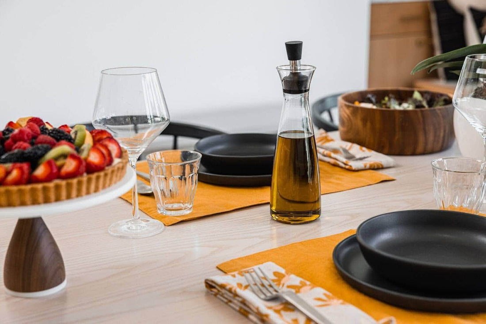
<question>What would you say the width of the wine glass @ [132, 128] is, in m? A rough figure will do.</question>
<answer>0.1</answer>
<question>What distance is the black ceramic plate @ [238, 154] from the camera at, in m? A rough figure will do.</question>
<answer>1.6</answer>
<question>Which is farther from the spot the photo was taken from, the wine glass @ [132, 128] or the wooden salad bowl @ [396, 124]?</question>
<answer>wooden salad bowl</answer>
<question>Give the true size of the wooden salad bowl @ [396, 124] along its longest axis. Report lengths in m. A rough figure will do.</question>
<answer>0.2</answer>
